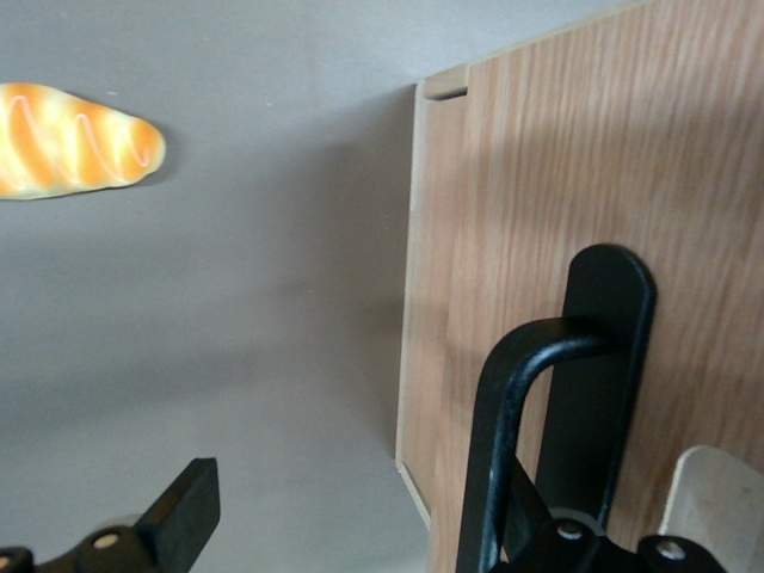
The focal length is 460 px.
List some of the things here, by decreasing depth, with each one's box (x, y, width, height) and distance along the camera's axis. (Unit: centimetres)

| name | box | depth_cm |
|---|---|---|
| toy bread | [0, 84, 165, 115] | 26.2 |
| wooden cabinet | [398, 0, 366, 573] | 12.9 |

